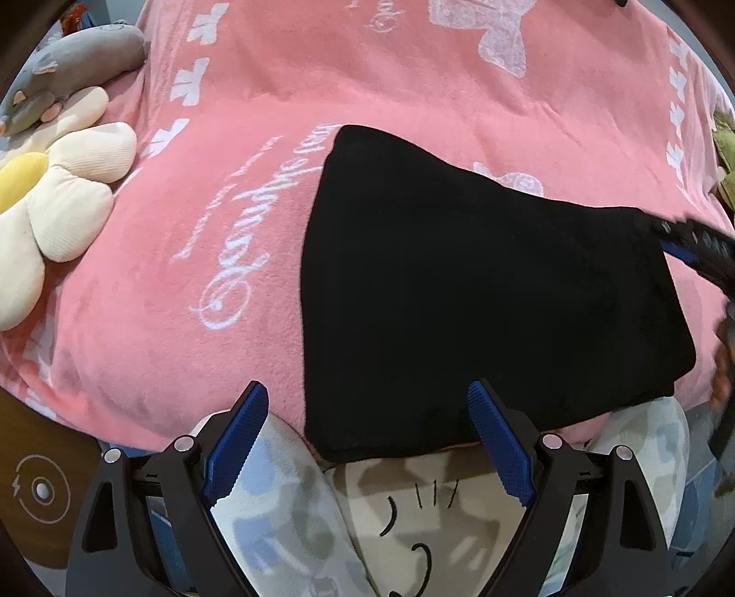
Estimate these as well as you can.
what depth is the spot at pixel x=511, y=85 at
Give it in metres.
About 0.359m.
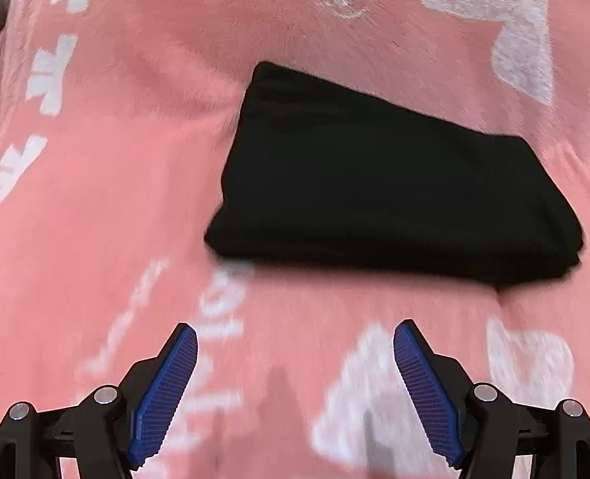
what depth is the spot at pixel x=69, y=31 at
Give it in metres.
About 0.302m.
